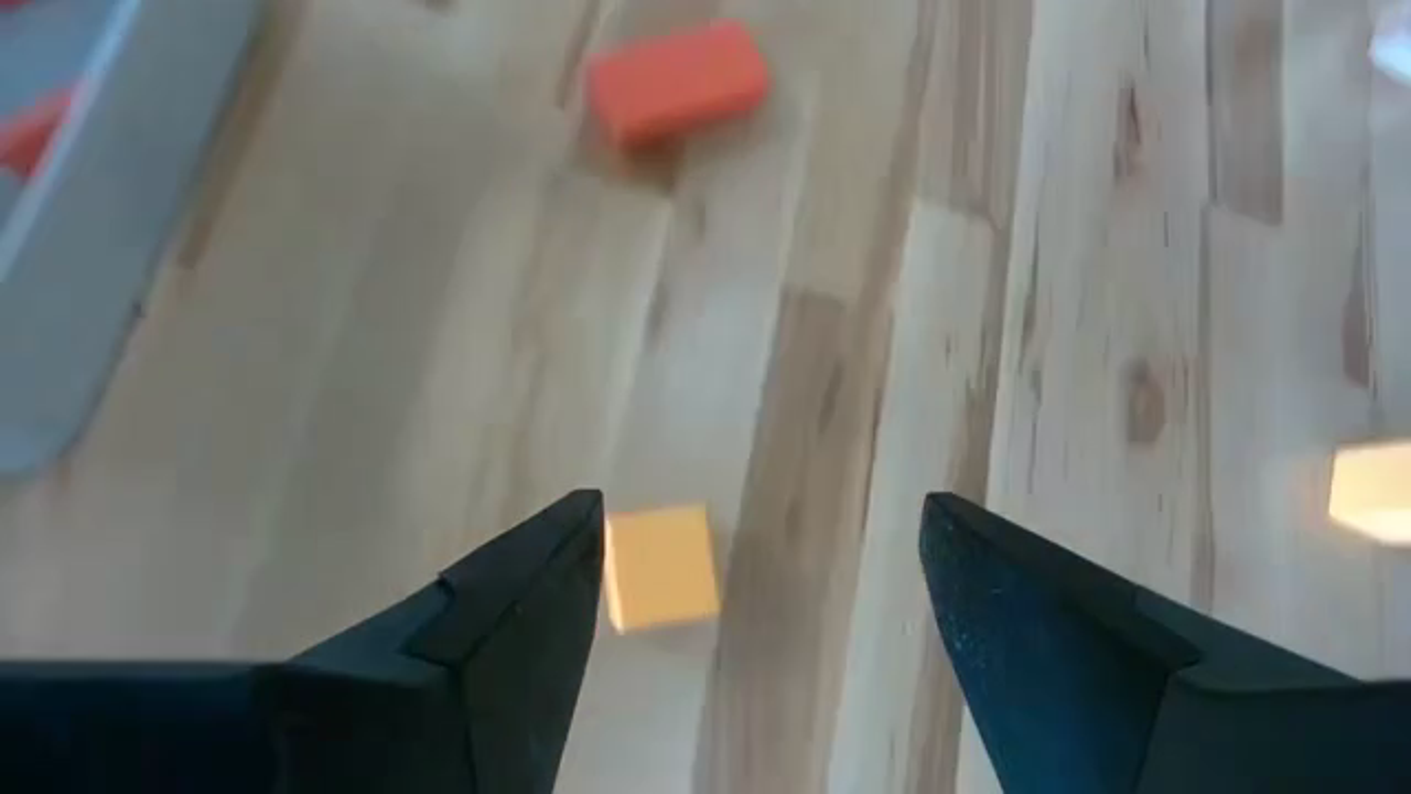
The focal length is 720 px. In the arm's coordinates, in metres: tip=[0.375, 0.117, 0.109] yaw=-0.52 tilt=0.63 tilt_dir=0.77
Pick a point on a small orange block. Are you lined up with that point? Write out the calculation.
Small orange block: at (660, 565)
Spot straight below the gripper: (683, 555)
Offset right in the image ≈ -0.006 m
Offset up in the image ≈ -0.003 m
Image right, in the arm's axes = (cos(yaw), sin(yaw)) = (cos(-0.52), sin(-0.52)) = (0.868, -0.497)
Image up, in the arm's axes = (-sin(yaw), cos(yaw)) = (0.497, 0.868)
Move = offset right × image right + offset up × image up = -0.006 × (0.868, -0.497) + (-0.003) × (0.497, 0.868) = (-0.007, 0.000) m
Target = tip + move = (0.375, 0.117) + (-0.007, 0.000) = (0.368, 0.117) m
Distance to move = √((-0.007)² + 0.000²) = 0.007 m
Lined up (within 0.02 m)? 0.007 < 0.02, so yes
